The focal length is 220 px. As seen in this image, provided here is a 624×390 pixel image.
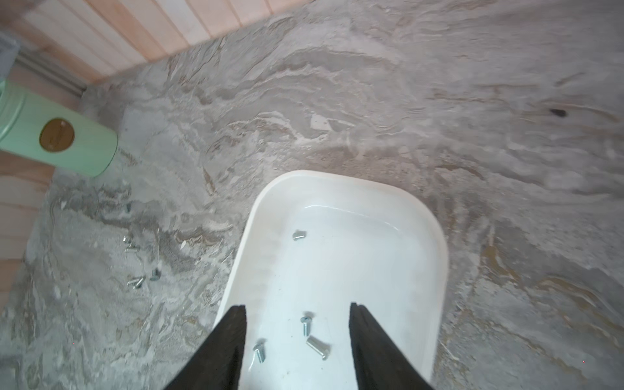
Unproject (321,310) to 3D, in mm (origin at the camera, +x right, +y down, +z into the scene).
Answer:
(23, 114, 225)

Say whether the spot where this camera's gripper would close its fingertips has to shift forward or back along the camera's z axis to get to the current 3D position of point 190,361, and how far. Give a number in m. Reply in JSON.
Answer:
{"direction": "back", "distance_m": 0.031}

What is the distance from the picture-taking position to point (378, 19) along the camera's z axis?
29.8 cm

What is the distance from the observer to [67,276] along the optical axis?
16.02 inches

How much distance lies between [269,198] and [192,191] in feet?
0.563

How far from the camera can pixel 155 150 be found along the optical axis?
41.0 centimetres

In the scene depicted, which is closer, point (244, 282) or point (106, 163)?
point (244, 282)

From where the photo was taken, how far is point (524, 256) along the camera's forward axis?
181 millimetres

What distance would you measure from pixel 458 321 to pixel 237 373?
0.193 m

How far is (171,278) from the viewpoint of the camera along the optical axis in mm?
313

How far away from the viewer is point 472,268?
0.627 feet

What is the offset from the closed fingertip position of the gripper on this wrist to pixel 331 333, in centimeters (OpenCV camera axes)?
(3.1, 8.1, 12.1)

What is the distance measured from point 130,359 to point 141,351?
0.073 feet

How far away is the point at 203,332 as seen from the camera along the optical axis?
272mm

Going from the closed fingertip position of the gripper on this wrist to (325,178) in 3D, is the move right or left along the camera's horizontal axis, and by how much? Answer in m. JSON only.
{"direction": "right", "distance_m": 0.022}

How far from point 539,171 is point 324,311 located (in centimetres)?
23.0

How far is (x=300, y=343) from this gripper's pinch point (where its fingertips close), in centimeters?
15.9

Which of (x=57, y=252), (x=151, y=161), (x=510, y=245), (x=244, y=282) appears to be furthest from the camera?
(x=57, y=252)

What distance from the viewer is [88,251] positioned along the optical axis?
1.326 feet

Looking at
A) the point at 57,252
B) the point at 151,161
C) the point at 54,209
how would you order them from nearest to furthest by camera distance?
the point at 151,161 < the point at 57,252 < the point at 54,209

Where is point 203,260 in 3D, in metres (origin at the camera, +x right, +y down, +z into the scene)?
(-0.131, 0.088, 0.300)

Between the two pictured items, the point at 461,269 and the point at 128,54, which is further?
the point at 128,54

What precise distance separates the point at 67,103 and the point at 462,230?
0.913m

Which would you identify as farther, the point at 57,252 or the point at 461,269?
the point at 57,252

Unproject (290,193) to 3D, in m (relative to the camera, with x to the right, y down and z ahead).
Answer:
(-0.011, 0.002, 0.243)

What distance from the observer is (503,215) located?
0.632ft

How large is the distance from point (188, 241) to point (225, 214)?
7.1 cm
